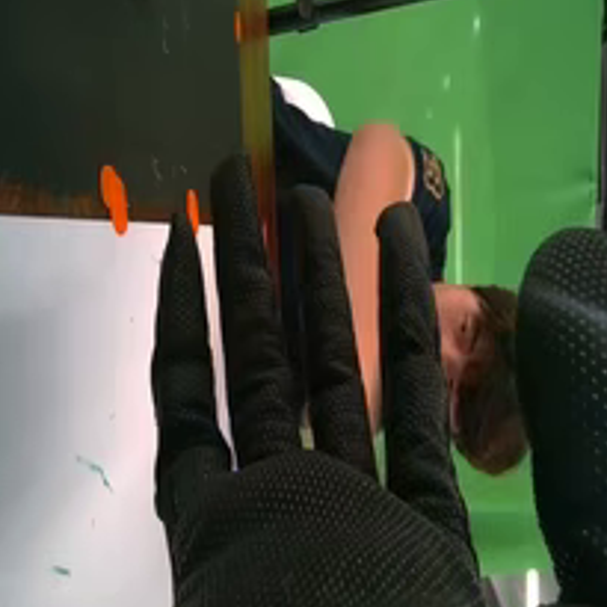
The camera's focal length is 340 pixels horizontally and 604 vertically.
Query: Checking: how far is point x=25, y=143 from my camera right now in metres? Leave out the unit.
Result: 0.13
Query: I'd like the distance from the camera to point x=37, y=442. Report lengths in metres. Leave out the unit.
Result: 0.13
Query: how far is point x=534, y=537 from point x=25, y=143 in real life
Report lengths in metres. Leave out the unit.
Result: 1.63
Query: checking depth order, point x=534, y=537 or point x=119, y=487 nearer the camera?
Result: point x=119, y=487
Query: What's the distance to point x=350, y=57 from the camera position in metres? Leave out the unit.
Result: 1.34
